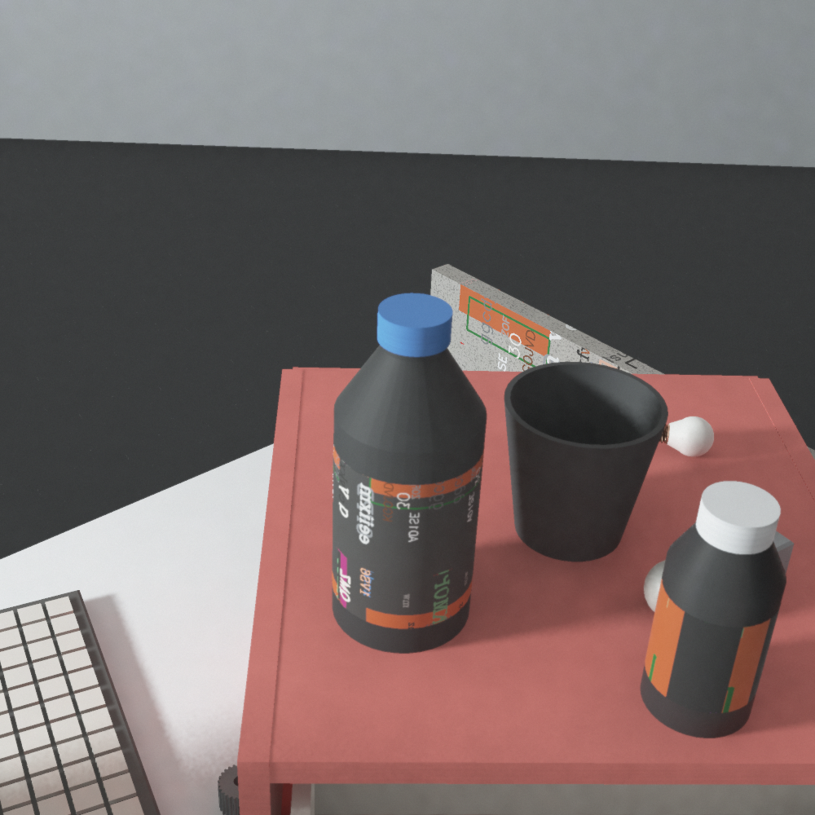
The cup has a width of 70 mm.
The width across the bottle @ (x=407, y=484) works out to 62 mm.
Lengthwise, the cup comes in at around 99 mm.
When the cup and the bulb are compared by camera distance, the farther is the bulb.
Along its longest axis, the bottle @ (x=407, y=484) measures 163 mm.
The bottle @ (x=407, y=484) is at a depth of 481 mm.
